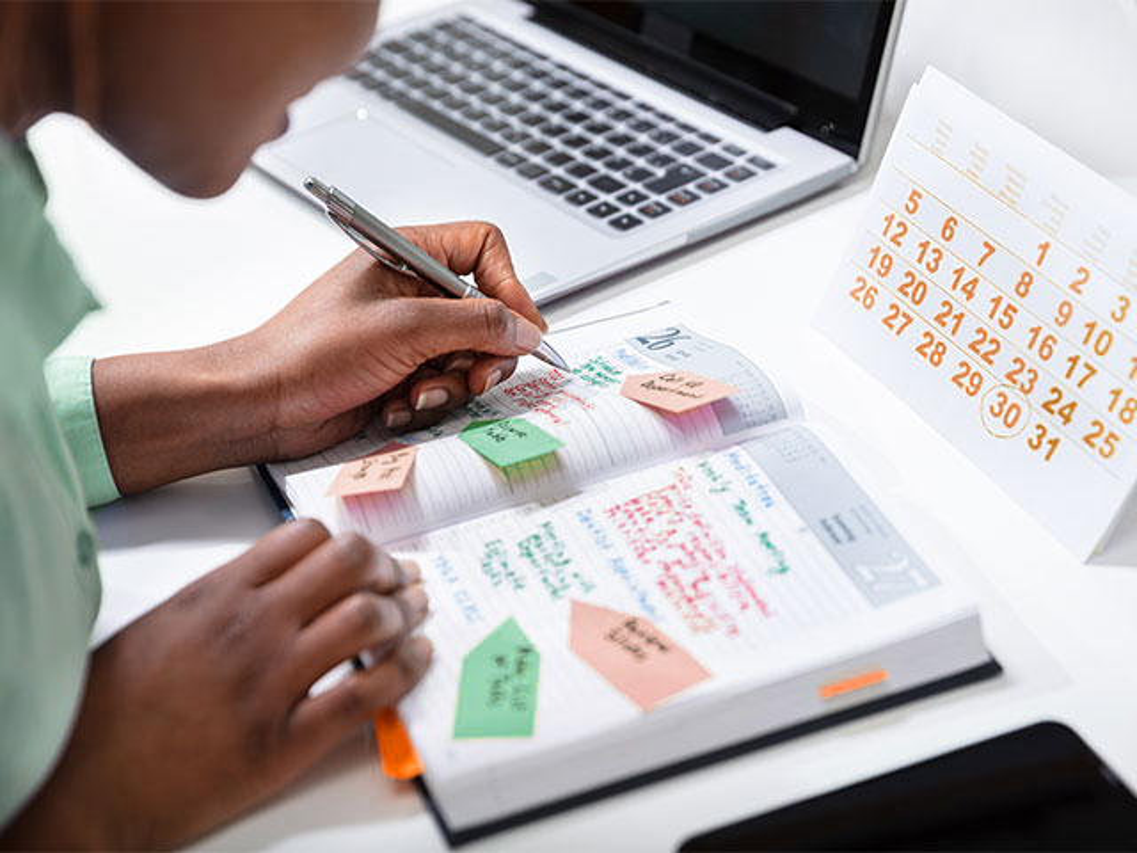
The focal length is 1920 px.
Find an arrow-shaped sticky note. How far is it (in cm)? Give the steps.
Pixel: (498, 686)
Edges: (485, 736), (516, 621)
Apparent size = sqrt((516 - 485)^2 + (736 - 621)^2) = 119 px
Physical size ≈ 3.9 cm
Distance from the camera = focal length * physical size / apparent size = 1920 * 3.9 / 119 = 62.9 cm
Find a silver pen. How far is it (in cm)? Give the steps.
Pixel: (402, 253)
Edges: (304, 183), (567, 368)
Apparent size = sqrt((567 - 304)^2 + (368 - 183)^2) = 322 px
Physical size ≈ 12.6 cm
Distance from the camera = focal length * physical size / apparent size = 1920 * 12.6 / 322 = 75.1 cm
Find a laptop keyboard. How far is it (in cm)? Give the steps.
Pixel: (555, 123)
Edges: (370, 52), (725, 191)
Apparent size = sqrt((725 - 370)^2 + (191 - 52)^2) = 381 px
Physical size ≈ 19.1 cm
Distance from the camera = focal length * physical size / apparent size = 1920 * 19.1 / 381 = 96.3 cm
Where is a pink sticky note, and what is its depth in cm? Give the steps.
Pixel: (631, 654)
Edges: (571, 617), (688, 686)
Apparent size = sqrt((688 - 571)^2 + (686 - 617)^2) = 136 px
Physical size ≈ 4.5 cm
Distance from the camera = focal length * physical size / apparent size = 1920 * 4.5 / 136 = 63.5 cm
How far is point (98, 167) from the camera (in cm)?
99.6
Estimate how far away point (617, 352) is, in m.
0.779
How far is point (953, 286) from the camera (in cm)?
76.5
